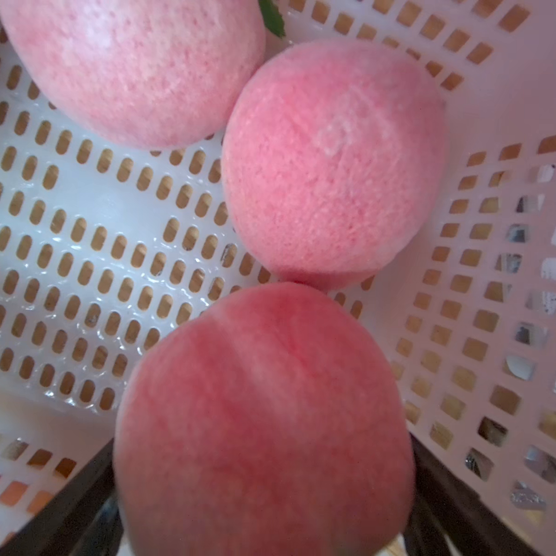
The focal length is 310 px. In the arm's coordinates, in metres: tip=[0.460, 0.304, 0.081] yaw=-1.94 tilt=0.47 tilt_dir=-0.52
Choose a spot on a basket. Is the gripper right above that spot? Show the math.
Basket: pixel (4, 294)
Where the gripper would land: (264, 449)
Offset right in the picture ≈ -0.116 m
Offset up in the picture ≈ 0.039 m
Picture right, in the arm's axes = (cos(yaw), sin(yaw)) = (cos(-1.94), sin(-1.94)) = (-0.361, -0.933)
Picture up, in the arm's axes = (-sin(yaw), cos(yaw)) = (0.933, -0.361)
Move = offset right * picture right + offset up * picture up = -0.116 * (-0.361, -0.933) + 0.039 * (0.933, -0.361) = (0.078, 0.094) m
Target = tip + move = (0.460, 0.304) + (0.078, 0.094) = (0.538, 0.398) m
Distance to move = sqrt(0.078^2 + 0.094^2) = 0.122 m
Lined up (within 0.02 m)? 0.122 >= 0.02, so no
